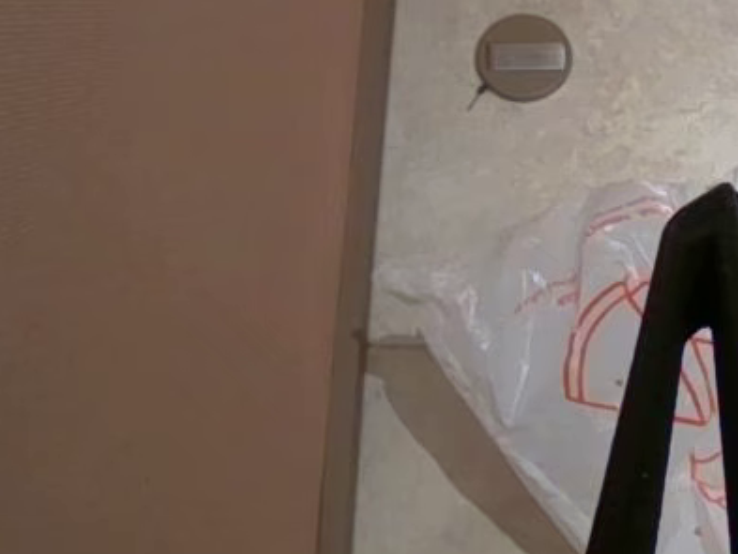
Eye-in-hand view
### Does the point at (564,2) appear deeper in the image than the point at (168,278)? Write 1 for yes and 0 for no.
1

### camera to the point at (126,192) distance pls
Measure in mm. Number only.
404

### Depth of the point at (320,256) from the viewer? Measure in mm. Number only.
611

### Quick one: depth of the point at (581,378)? Measure in mm. Number only.
540

### Please report the distance between the lens and the point at (260,19). Measure in mm. Number only.
523

### How far apart are the point at (25,395) and the point at (126,192) in real space, point to point? Measure in mm. Number only.
80

### Report the depth value at the point at (25,395). Measure in mm. Number only.
350

